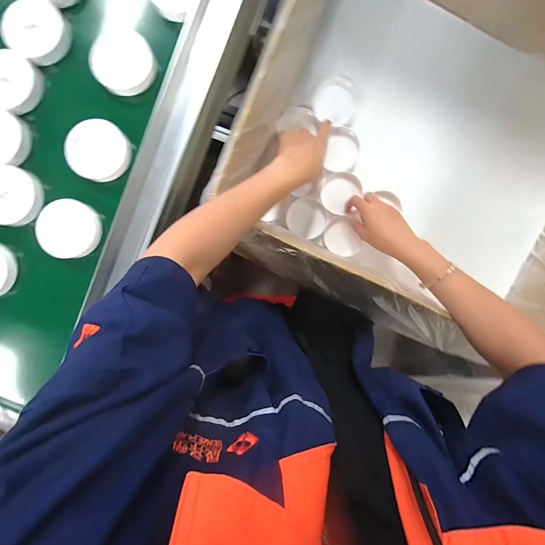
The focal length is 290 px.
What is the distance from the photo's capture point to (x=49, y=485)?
0.14 m

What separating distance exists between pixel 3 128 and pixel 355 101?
1.790 ft

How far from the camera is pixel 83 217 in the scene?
1.292ft

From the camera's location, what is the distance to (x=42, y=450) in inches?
5.61

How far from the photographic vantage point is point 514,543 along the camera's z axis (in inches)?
6.37

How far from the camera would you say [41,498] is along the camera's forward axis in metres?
0.13

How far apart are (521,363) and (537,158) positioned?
426mm

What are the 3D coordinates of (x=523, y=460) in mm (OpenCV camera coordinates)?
(197, 147, 223)

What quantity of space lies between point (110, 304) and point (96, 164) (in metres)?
0.27

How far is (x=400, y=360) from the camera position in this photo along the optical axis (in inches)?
43.68

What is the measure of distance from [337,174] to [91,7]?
0.44m

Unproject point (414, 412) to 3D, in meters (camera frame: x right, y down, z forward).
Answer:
(0.135, 0.133, 0.270)

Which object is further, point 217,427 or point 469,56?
point 469,56

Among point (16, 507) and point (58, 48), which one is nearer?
point (16, 507)

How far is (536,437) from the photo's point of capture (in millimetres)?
233

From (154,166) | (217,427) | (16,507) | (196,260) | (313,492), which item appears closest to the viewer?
(16,507)

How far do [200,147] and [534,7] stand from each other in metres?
0.52

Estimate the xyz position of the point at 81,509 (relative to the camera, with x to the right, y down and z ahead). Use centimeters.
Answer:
(-9.1, 11.3, 13.8)

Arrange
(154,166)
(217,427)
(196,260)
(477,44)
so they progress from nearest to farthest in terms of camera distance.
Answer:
(217,427), (196,260), (154,166), (477,44)

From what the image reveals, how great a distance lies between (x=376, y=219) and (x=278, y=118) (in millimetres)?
260

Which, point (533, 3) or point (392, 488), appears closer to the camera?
point (392, 488)

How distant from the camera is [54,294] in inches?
29.20

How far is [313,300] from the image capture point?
61.5 cm
